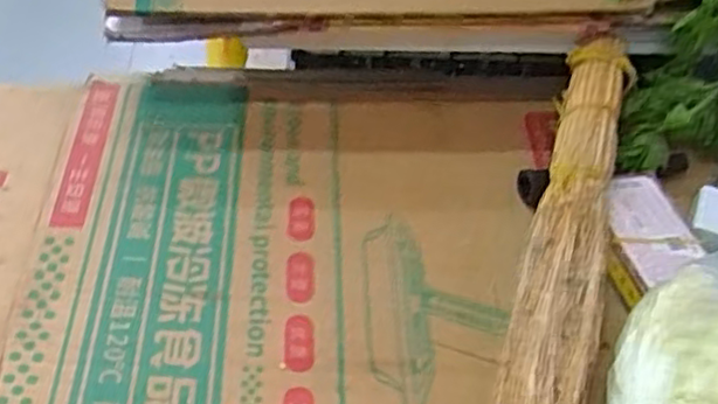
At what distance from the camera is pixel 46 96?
0.623 m

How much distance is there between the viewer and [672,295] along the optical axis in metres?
0.435

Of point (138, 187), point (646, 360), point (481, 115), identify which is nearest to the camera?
point (646, 360)

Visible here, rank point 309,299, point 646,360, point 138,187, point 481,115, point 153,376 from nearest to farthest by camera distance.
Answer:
point 646,360 < point 153,376 < point 309,299 < point 138,187 < point 481,115

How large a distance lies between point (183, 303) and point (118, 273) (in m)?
0.050

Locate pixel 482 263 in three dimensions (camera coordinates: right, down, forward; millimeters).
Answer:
(82, 42, 547)

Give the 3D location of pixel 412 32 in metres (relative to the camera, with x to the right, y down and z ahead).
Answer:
(0.038, -0.127, 0.602)

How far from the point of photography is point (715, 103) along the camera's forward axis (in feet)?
1.997

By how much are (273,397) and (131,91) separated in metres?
0.305

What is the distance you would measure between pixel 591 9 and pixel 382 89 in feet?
0.568

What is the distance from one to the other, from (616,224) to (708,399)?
0.641 feet

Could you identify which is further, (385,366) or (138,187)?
(138,187)

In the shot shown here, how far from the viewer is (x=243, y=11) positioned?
0.569 meters

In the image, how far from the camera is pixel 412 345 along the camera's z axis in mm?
497

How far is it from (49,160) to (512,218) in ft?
1.141

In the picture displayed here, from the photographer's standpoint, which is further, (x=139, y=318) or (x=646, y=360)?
(x=139, y=318)

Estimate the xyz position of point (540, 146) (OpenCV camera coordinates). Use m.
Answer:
(0.137, -0.042, 0.624)

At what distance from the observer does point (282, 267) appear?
20.79 inches

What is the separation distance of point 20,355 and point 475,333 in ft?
0.933

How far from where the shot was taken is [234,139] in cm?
61.1

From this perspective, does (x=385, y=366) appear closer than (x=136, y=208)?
Yes

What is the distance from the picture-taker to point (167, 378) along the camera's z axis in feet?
1.512

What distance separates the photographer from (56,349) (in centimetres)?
46.6
